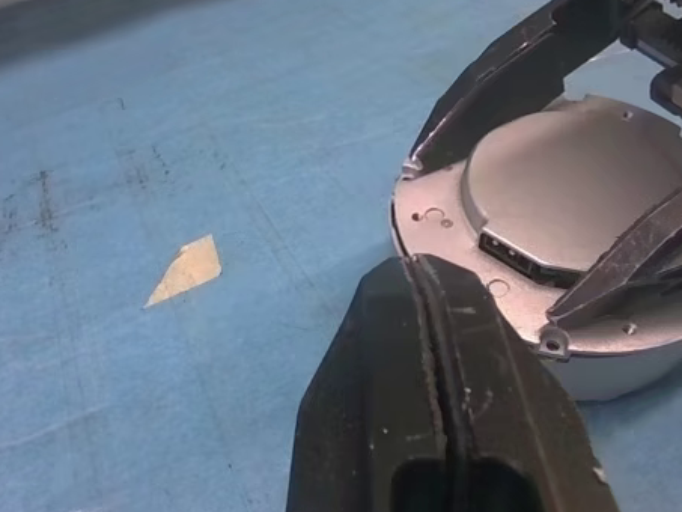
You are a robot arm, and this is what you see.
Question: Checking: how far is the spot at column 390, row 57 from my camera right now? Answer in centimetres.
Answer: The camera is 31.9 cm from the spot at column 390, row 57.

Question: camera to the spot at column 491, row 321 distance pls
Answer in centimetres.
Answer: Looks like 7.4 cm.

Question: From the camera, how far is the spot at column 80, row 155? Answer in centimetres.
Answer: Its depth is about 30.1 cm.

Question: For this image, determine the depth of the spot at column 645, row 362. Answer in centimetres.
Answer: 14.3 cm, roughly.

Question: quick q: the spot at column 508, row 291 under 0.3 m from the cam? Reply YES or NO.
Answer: YES

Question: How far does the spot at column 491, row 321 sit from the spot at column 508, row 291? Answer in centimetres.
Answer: 7.7 cm or so.

